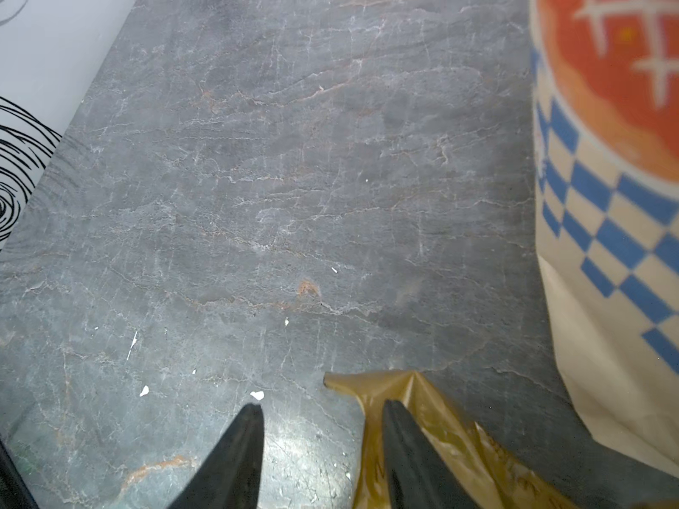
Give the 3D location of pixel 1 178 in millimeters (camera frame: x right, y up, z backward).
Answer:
(-523, 110, -405)

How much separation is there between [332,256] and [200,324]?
130 millimetres

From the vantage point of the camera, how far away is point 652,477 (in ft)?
0.47

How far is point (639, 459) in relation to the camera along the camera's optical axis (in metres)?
0.14

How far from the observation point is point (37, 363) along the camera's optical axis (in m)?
0.29

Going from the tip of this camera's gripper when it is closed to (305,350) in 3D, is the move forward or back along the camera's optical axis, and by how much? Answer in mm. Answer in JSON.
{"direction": "forward", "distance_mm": 113}

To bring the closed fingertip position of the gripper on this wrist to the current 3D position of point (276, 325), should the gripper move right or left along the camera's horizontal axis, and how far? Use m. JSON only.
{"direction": "left", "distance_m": 0.042}

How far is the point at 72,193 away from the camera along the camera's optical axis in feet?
1.17

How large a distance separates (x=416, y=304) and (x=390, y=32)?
8.92 inches

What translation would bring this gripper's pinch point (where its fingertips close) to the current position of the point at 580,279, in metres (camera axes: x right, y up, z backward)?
(0.095, 0.041, -0.016)

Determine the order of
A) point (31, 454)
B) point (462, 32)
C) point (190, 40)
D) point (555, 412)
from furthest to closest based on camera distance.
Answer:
point (190, 40) > point (31, 454) > point (462, 32) > point (555, 412)

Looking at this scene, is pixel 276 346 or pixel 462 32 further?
pixel 462 32

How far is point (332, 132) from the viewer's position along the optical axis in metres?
0.25

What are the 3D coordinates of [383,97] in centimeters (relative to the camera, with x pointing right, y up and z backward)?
(3.6, 12.4, -24.3)

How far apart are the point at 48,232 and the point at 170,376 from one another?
11.53 inches

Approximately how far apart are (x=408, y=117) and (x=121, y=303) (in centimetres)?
31.9

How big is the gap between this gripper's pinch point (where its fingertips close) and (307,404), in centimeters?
11.5

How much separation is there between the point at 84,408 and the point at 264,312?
210 millimetres

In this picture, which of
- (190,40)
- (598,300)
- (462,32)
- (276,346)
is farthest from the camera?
(190,40)

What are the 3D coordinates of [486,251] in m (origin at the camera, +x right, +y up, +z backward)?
(0.093, 0.002, -0.189)

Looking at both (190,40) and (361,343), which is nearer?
(361,343)

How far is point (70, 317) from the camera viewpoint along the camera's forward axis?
296 mm

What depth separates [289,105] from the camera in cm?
27.3

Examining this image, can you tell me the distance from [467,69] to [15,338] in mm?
545

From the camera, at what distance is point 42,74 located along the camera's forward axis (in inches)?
16.22

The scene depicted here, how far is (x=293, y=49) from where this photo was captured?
11.47 inches
